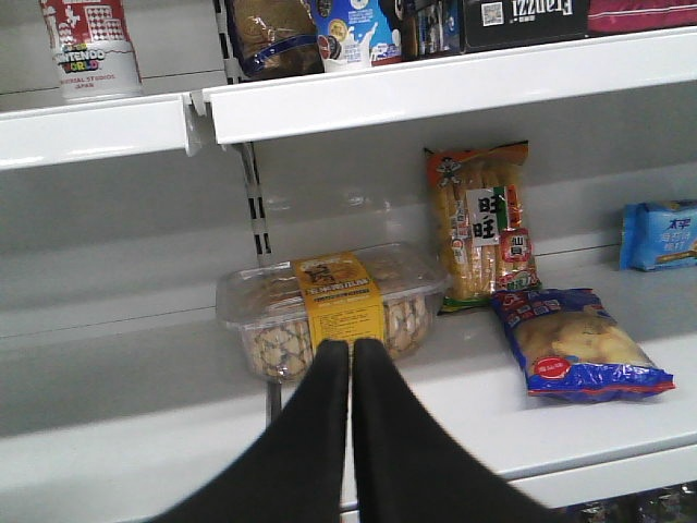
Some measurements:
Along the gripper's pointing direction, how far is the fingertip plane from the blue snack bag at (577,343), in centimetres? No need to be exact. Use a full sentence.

Measured along the approach axis, the fingertips are short of the blue snack bag at (577,343) by 33 cm.

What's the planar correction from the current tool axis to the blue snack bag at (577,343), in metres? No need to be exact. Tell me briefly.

Go 0.21 m right and 0.19 m down.

